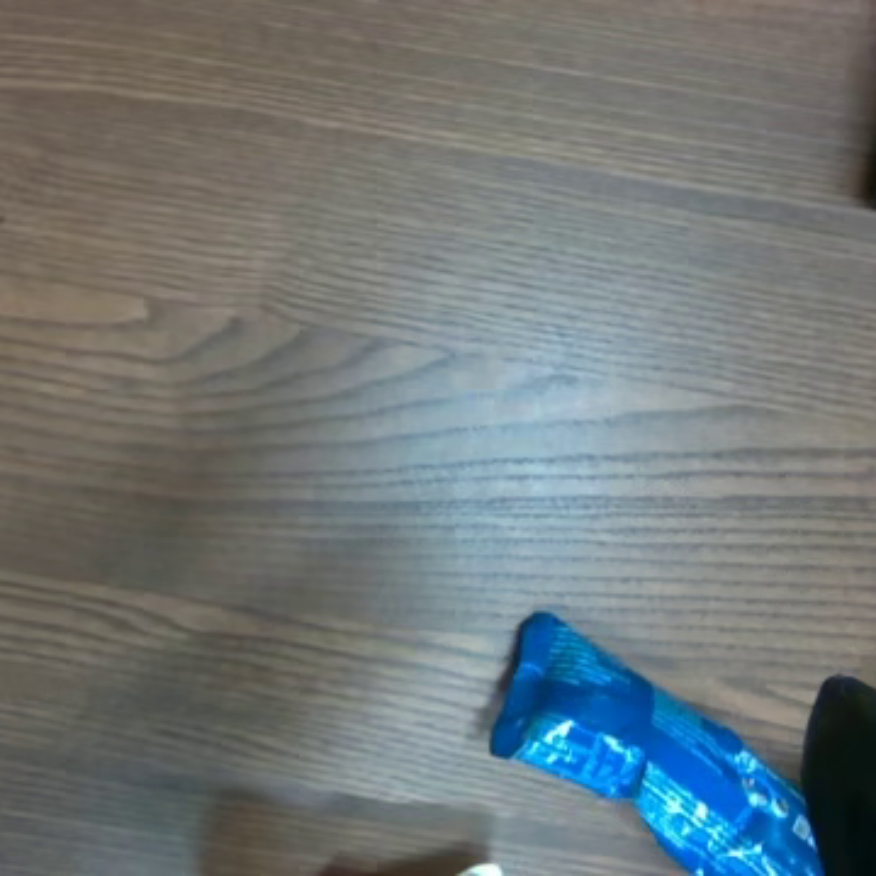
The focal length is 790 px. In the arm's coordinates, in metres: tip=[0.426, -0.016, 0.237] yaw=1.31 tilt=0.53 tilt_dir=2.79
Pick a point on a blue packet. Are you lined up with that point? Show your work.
Blue packet: pixel (590, 726)
Going straight down, the gripper lands at: (343, 561)
Gap right in the image: about 0.097 m
Gap up in the image: about -0.061 m
Image right, in the arm's axes = (cos(yaw), sin(yaw)) = (cos(1.31), sin(1.31)) = (0.258, 0.966)
Image up, in the arm's axes = (-sin(yaw), cos(yaw)) = (-0.966, 0.258)
Move = gap right * image right + gap up * image up = 0.097 * (0.258, 0.966) + (-0.061) * (-0.966, 0.258) = (0.084, 0.078) m
Target = tip + move = (0.426, -0.016) + (0.084, 0.078) = (0.510, 0.062) m
Length of the move = sqrt(0.084^2 + 0.078^2) = 0.115 m
Lined up (within 0.02 m)? 0.115 >= 0.02, so no
